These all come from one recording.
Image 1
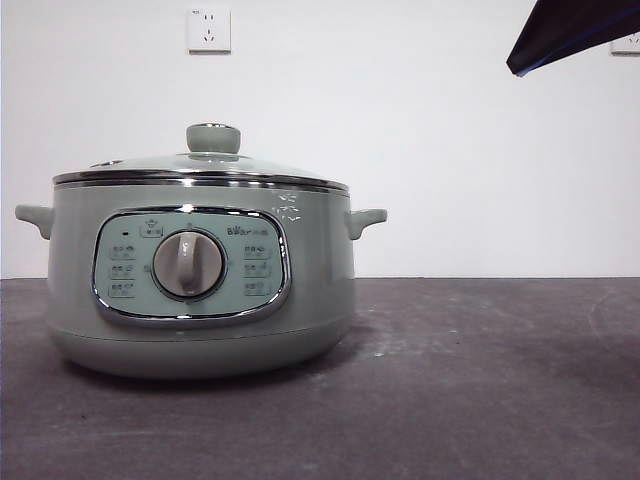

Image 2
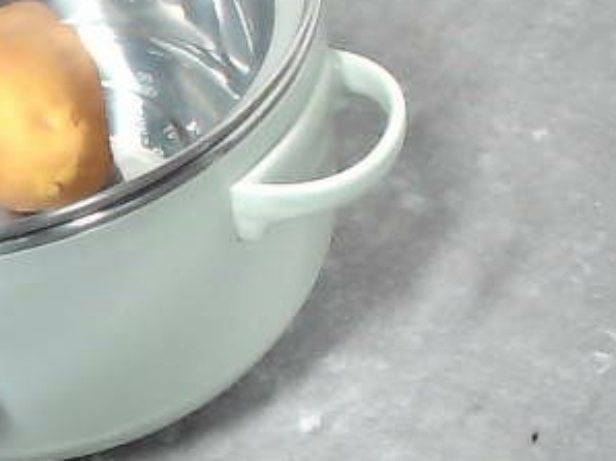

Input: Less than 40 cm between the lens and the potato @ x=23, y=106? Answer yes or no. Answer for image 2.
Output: yes
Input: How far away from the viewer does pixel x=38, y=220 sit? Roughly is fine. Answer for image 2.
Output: ~25 cm
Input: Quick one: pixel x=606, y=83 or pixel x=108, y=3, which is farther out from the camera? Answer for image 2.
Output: pixel x=606, y=83
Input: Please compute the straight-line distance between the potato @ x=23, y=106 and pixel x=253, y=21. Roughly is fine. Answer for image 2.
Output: ~9 cm
